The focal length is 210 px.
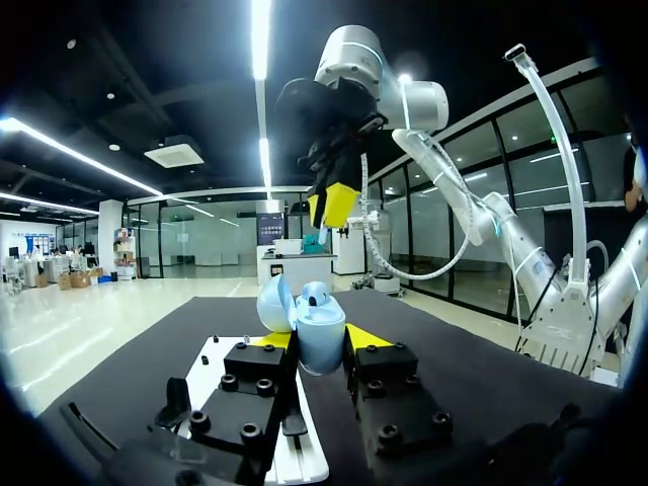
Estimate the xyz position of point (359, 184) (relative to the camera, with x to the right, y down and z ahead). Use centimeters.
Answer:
(3.1, -5.8, 19.4)

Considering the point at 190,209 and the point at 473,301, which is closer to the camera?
the point at 473,301

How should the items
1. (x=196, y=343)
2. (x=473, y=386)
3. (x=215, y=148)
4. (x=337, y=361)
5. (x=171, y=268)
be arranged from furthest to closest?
(x=171, y=268) > (x=215, y=148) > (x=196, y=343) > (x=473, y=386) > (x=337, y=361)

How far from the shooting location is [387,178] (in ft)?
13.594

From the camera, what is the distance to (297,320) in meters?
0.105

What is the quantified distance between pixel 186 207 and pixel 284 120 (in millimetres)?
5406

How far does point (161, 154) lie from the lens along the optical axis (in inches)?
88.85

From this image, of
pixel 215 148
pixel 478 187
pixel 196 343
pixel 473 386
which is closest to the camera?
pixel 473 386

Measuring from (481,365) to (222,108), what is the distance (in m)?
3.058

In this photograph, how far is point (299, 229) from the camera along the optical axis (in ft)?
14.713

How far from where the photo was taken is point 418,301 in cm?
278.2

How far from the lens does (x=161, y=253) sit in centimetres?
410.3

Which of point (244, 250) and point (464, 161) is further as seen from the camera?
point (244, 250)

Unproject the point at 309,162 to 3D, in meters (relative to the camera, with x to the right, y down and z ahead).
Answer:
(-0.023, -0.108, 0.259)

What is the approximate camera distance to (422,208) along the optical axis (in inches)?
127.05

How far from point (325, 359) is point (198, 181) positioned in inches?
194.57

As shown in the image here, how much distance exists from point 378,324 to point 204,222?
5026mm

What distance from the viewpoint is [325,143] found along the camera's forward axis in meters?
0.216

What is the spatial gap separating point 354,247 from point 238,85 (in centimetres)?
351.6

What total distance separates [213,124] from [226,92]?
0.666 m

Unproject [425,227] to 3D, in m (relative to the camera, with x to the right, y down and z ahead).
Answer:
(1.575, -0.312, 3.161)

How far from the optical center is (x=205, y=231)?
14.415 feet

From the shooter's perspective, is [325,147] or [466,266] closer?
[325,147]
